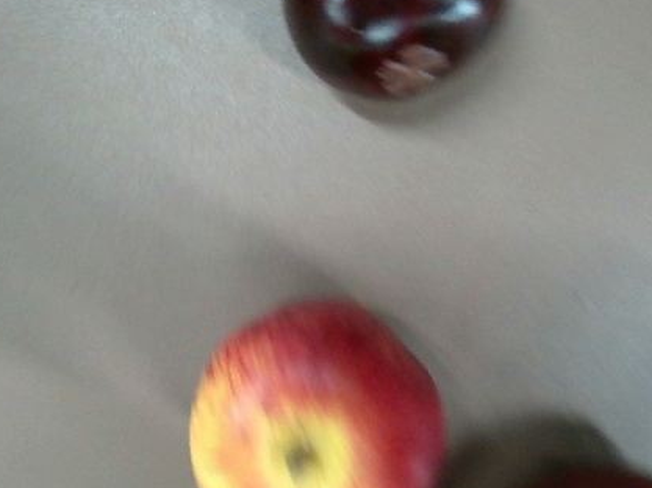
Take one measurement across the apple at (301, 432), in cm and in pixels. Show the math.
True size ≈ 7.0 cm
Endpoints: (189, 432), (444, 432)
Size in the image = 444 − 189 = 255 px
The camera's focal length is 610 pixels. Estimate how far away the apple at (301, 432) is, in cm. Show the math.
Distance = focal length × true size / size in the image = 610 × 7.0 / 255 = 16.7 cm
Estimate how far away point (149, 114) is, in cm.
20.5
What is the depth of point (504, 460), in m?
0.224
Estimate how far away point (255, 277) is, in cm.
21.4
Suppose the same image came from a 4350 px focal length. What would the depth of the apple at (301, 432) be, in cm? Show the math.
Distance = focal length × true size / size in the image = 4350 × 7.0 / 255 = 119.4 cm
